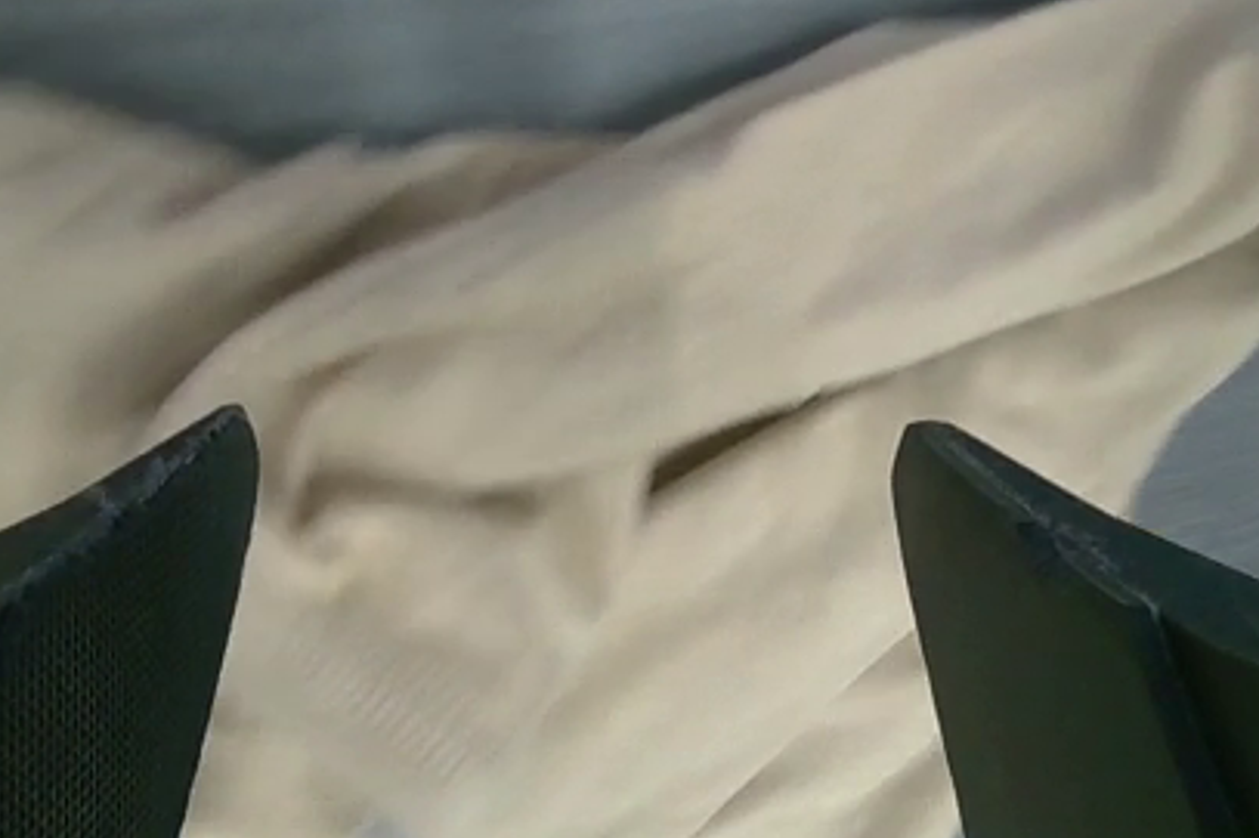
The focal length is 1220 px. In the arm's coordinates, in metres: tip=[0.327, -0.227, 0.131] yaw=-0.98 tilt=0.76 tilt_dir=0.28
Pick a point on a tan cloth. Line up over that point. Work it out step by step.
Tan cloth: pixel (570, 746)
Where the gripper would land: (472, 323)
Gap right in the image ≈ 0.029 m
Gap up in the image ≈ -0.112 m
Image right, in the arm's axes = (cos(yaw), sin(yaw)) = (cos(-0.98), sin(-0.98)) = (0.557, -0.830)
Image up, in the arm's axes = (-sin(yaw), cos(yaw)) = (0.830, 0.557)
Move = gap right * image right + gap up * image up = 0.029 * (0.557, -0.830) + (-0.112) * (0.830, 0.557) = (-0.077, -0.086) m
New position = tip + move = (0.327, -0.227) + (-0.077, -0.086) = (0.250, -0.313) m
Distance to move = sqrt((-0.077)^2 + (-0.086)^2) = 0.115 m
Lined up before moving (within 0.02 m)? 0.115 >= 0.02, so no
